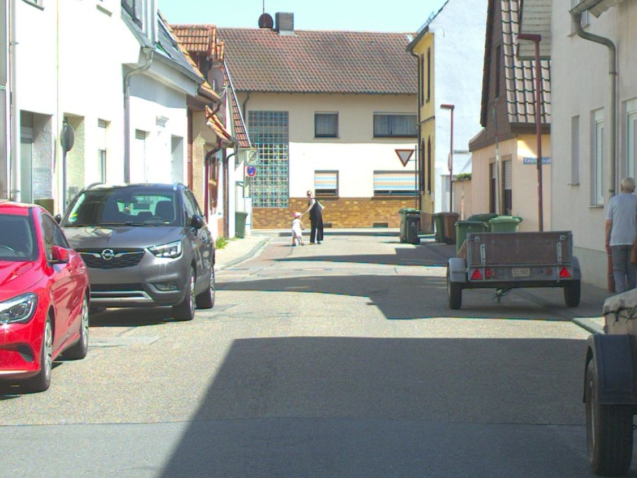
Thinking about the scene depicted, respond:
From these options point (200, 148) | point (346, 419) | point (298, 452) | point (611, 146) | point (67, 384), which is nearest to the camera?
point (298, 452)

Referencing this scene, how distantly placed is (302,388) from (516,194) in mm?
28740

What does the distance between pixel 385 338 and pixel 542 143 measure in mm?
23485

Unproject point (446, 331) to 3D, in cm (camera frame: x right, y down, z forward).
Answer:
(134, 96, 2039)

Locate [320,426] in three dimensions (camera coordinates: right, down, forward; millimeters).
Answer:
(12, 1167, 12171)

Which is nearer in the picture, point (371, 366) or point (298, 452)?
point (298, 452)

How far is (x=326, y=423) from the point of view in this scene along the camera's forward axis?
1234 cm

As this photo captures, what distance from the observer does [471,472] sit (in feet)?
33.9

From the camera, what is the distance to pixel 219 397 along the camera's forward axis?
14153 millimetres

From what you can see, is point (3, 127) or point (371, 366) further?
point (3, 127)

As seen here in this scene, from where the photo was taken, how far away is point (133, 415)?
43.2 feet

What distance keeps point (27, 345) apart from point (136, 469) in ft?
12.4

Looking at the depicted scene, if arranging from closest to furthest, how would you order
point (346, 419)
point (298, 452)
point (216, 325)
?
1. point (298, 452)
2. point (346, 419)
3. point (216, 325)

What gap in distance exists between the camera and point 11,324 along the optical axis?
1417 cm

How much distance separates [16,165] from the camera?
1015 inches

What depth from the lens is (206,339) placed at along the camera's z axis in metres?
19.5

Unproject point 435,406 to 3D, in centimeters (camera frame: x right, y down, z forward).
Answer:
(81, 115, 1343)

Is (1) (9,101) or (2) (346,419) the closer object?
(2) (346,419)

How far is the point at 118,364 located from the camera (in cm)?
1682

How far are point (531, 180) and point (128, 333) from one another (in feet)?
77.1

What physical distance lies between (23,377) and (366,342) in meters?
5.66

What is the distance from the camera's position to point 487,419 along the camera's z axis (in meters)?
12.8

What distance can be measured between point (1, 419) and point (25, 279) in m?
1.71
